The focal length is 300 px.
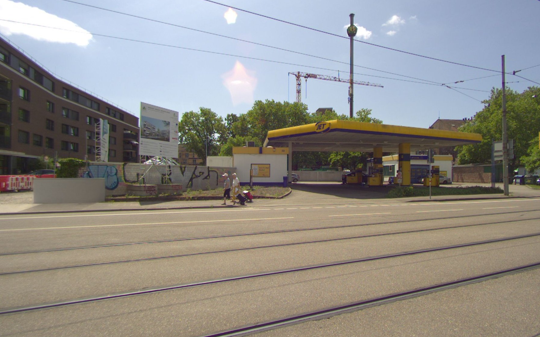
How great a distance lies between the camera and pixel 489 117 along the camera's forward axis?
56.4 metres

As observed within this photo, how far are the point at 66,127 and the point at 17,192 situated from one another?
44494 mm

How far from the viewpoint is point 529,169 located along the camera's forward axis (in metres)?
44.2

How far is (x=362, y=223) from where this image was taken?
875cm

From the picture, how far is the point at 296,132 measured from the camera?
1057 inches

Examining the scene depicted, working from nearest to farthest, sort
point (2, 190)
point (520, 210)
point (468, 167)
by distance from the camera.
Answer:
point (520, 210)
point (2, 190)
point (468, 167)

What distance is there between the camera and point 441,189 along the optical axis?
24487 mm

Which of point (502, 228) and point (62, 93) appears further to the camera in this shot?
point (62, 93)

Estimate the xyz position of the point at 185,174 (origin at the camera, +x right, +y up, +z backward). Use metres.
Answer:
(-6.22, -0.45, -22.08)

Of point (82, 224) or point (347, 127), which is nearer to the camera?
point (82, 224)

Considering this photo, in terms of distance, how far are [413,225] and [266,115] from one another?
65.1m

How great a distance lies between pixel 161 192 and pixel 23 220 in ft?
29.3

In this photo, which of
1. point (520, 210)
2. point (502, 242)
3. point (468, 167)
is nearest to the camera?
point (502, 242)

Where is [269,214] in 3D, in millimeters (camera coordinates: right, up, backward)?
(-4, -1571, -10690)

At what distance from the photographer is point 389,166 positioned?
165ft

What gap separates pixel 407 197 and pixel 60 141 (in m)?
58.3

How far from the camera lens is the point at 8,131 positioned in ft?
127

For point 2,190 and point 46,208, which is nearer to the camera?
point 46,208

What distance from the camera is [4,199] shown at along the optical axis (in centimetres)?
1468

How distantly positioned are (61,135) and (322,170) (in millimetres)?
48658

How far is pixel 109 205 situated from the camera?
1318 centimetres

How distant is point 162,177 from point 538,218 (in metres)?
19.3

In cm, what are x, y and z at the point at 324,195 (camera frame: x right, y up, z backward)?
(377, -176, -2055)
